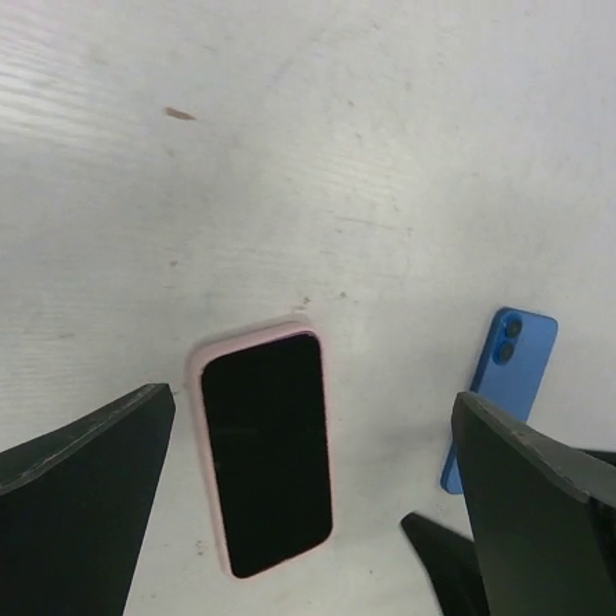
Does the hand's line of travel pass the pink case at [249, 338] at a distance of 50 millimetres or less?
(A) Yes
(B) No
(B)

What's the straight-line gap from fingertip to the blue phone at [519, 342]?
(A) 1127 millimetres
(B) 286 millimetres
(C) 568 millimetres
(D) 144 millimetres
(B)

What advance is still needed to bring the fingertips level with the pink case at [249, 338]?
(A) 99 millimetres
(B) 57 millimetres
(A)

